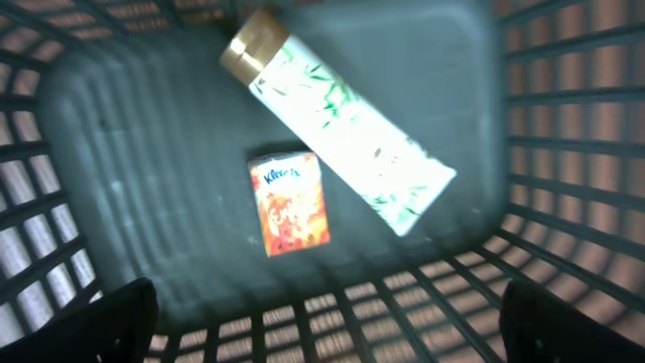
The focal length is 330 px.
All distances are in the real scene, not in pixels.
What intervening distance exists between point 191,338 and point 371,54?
273 mm

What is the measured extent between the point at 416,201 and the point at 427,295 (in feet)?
0.263

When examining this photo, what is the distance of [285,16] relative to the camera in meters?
0.245

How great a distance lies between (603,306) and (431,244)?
0.428 feet

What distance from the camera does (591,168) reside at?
23.1 centimetres

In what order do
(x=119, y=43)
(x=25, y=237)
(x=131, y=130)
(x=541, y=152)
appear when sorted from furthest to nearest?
(x=541, y=152), (x=131, y=130), (x=119, y=43), (x=25, y=237)

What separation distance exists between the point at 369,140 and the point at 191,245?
0.168m

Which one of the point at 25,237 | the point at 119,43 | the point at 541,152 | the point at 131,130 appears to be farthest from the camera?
the point at 541,152

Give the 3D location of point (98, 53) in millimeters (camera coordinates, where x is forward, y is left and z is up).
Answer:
(224, 156, 89)

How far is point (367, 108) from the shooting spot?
24.3cm

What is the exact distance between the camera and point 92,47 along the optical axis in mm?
218

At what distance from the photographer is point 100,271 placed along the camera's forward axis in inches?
9.81

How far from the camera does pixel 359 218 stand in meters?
0.297

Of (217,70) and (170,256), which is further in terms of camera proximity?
(170,256)

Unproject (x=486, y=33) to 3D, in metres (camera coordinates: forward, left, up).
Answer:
(0.281, -0.141, 0.129)

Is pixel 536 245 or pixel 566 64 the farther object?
pixel 536 245

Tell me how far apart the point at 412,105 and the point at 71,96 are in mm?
264

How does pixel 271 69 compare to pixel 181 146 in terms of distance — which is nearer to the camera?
pixel 271 69

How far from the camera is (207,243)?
27.3cm

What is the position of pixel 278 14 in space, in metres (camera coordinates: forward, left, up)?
(0.244, 0.034, 0.126)

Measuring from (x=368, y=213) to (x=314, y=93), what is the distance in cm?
12.4

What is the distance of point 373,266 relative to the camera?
12.07 inches

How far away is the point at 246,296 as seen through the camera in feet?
0.943
